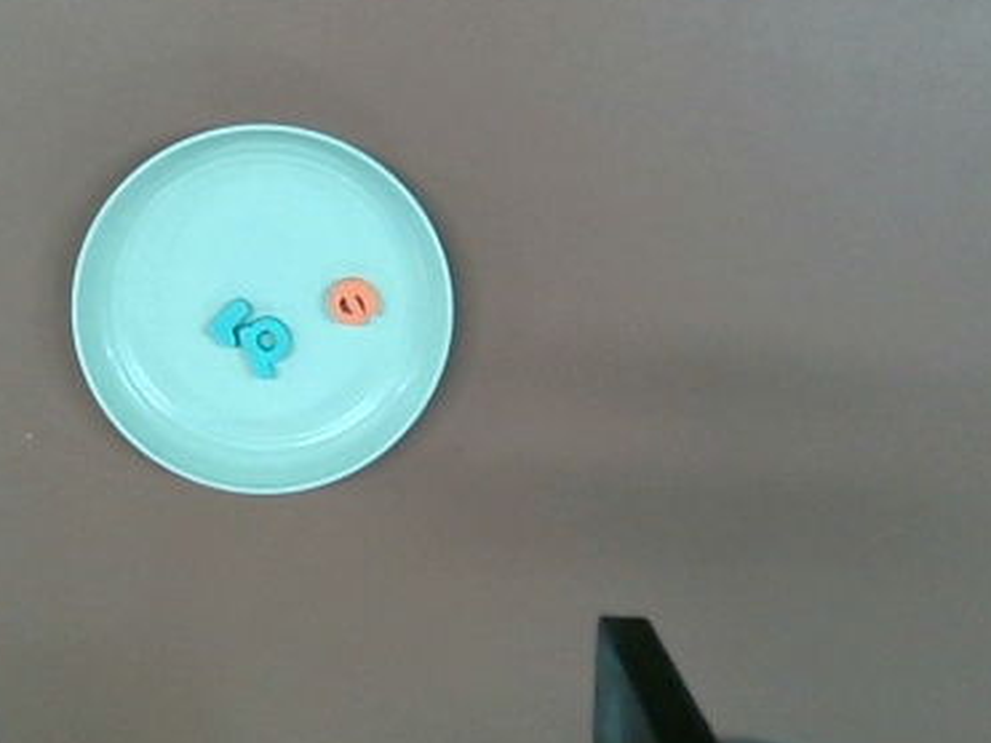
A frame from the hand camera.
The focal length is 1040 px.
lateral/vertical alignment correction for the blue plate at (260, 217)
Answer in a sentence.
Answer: The offset is 0.043 m to the left and 0.039 m up.
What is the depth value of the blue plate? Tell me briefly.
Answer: I'd say 0.548 m.
